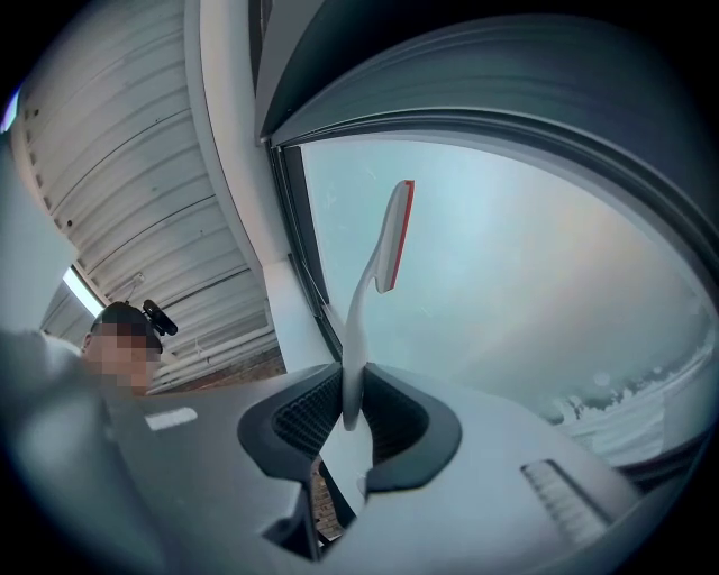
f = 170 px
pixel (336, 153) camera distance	25.8 cm
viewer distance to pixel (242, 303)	156.9 cm
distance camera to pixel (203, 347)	144.1 cm
